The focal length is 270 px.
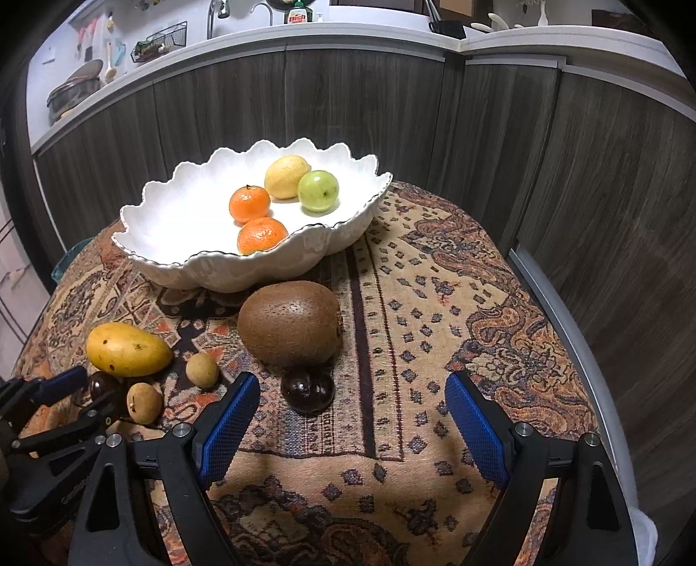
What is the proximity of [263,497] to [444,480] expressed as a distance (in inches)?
3.79

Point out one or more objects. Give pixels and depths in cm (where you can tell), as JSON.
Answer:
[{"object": "white scalloped bowl", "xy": [174, 261]}, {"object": "brown kiwi", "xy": [289, 322], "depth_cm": 13.6}, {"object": "yellow mango", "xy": [128, 349], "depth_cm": 12.5}]

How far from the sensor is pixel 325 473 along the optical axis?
0.387ft

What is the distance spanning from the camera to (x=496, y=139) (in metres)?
0.392

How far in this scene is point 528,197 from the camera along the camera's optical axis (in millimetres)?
340

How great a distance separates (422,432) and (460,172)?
629 mm

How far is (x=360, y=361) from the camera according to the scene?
0.560ft

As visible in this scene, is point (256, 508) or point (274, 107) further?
point (274, 107)

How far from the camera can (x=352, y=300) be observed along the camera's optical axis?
210 millimetres

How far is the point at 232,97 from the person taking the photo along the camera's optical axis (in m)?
0.496

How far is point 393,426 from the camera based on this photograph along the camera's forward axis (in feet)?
0.457

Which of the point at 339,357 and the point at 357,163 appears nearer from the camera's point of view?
the point at 339,357

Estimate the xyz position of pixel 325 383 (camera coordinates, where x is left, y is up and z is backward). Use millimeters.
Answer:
(15, -46, -143)

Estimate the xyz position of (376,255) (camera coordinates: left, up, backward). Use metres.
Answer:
(-0.023, 0.042, -0.253)

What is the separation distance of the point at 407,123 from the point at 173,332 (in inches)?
27.34

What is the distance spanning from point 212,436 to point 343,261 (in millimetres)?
198

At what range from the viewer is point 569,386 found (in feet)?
0.486

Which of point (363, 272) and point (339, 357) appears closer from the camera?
point (339, 357)
